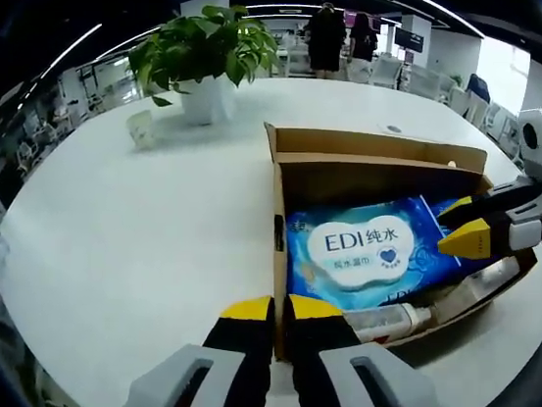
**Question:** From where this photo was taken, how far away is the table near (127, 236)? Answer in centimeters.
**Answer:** It's 24.5 centimeters away.

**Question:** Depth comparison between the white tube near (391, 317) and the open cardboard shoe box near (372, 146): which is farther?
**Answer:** It's the open cardboard shoe box.

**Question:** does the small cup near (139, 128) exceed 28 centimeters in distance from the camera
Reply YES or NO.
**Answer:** YES

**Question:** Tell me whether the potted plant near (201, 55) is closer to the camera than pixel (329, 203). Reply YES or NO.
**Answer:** NO

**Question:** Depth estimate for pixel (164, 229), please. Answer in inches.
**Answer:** Looks like 9.9 inches.

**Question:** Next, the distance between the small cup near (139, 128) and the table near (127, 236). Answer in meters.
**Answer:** Just about 0.282 meters.

